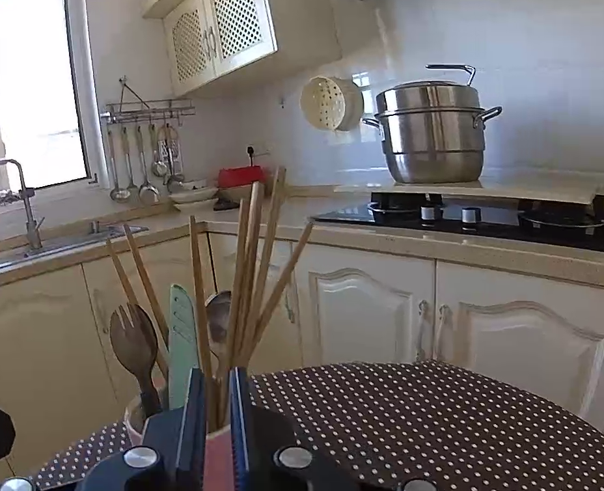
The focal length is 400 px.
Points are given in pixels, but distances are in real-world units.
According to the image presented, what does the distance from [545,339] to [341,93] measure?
1162mm

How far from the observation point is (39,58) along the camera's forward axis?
1402 mm

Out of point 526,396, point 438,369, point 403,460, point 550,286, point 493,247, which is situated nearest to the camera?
point 403,460

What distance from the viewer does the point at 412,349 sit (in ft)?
2.67

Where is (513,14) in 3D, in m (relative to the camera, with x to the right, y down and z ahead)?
(0.676, -0.689, 0.938)

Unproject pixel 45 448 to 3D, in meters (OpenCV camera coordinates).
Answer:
(-0.777, 0.637, 0.944)

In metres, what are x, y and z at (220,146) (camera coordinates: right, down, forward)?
(-0.395, -0.506, 1.962)

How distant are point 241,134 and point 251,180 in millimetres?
318

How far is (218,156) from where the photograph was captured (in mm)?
1960

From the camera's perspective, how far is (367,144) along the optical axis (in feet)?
4.89

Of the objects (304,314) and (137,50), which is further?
(137,50)

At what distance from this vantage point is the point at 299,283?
1.04 m

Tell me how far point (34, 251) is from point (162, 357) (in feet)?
4.28

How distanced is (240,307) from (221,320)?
0.066 feet

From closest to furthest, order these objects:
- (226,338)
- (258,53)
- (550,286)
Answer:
1. (226,338)
2. (550,286)
3. (258,53)

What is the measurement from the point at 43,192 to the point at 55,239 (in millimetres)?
235

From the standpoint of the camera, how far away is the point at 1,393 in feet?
2.78

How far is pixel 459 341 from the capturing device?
72.7 centimetres

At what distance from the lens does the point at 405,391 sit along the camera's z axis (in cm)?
40.9

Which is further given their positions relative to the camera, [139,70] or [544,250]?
[139,70]

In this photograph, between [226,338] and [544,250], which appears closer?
[226,338]

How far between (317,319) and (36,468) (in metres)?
1.00

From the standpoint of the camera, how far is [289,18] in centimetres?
126.9
